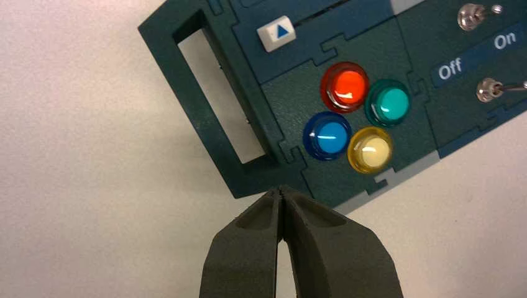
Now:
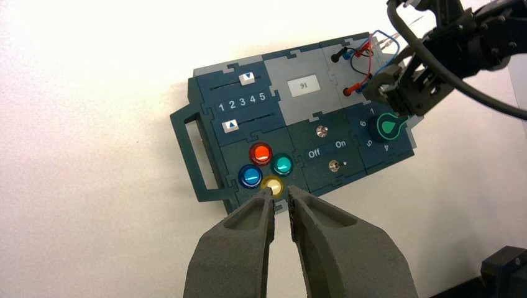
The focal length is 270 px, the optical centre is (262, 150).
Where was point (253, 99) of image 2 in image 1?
out of view
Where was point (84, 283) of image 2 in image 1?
[135, 206]
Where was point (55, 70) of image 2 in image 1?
out of view
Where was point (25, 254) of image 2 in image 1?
[61, 142]
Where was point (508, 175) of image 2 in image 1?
out of view
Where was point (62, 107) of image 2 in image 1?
out of view
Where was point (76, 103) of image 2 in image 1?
out of view
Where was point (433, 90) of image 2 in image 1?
moved
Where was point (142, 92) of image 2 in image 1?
out of view
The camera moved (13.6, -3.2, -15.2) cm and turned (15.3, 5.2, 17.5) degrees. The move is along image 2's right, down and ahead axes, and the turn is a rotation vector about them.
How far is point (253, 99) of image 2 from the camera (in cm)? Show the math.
In image 1: out of view, so can't triangulate
Depth ≈ 37.7 cm
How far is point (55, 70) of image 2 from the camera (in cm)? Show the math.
In image 1: out of view, so can't triangulate
Depth ≈ 39.3 cm
